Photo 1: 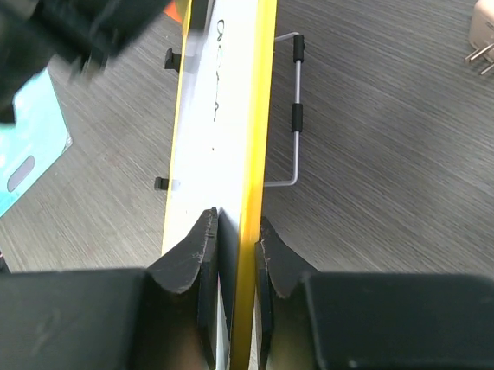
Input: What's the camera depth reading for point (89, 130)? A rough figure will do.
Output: Around 490 millimetres
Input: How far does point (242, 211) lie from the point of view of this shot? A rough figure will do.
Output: Around 112 millimetres
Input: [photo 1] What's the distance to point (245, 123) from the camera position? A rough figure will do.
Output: Around 116 millimetres
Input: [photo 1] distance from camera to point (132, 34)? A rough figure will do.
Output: Around 212 millimetres
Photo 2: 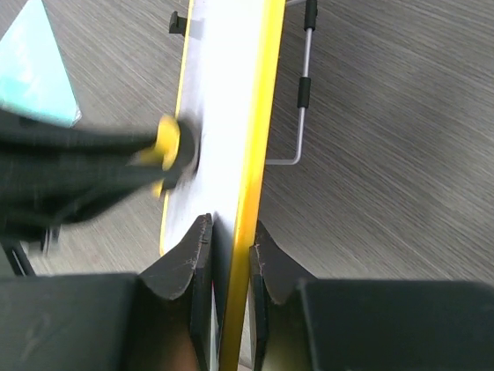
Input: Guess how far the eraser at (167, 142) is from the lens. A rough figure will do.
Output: Around 196 millimetres
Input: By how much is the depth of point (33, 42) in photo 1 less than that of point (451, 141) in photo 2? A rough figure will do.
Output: 77 millimetres
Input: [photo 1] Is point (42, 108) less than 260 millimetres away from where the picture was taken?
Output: No
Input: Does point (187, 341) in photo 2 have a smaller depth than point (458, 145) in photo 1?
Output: Yes
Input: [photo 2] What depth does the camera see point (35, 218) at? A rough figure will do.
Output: Around 190 millimetres
